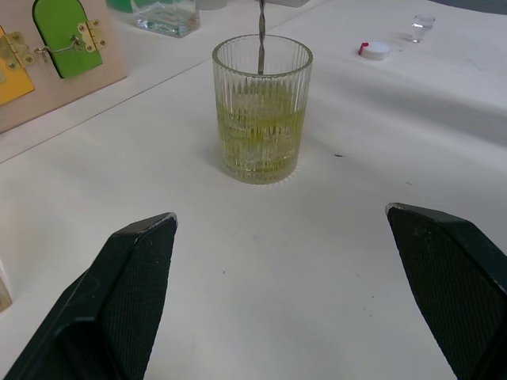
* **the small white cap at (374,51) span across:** 0.04 m.
